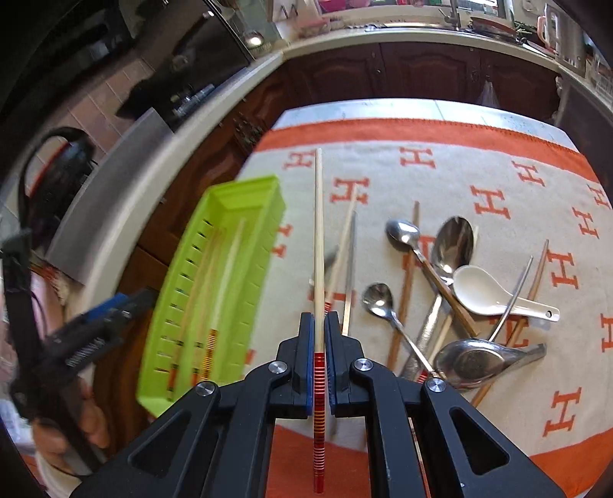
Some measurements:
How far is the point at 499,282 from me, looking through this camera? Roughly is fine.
17 cm
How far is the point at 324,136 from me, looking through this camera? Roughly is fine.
36 cm
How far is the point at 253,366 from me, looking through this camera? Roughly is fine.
21 cm
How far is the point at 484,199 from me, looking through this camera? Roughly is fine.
22 cm
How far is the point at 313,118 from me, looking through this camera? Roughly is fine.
41 cm
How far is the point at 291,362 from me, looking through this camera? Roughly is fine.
8 cm
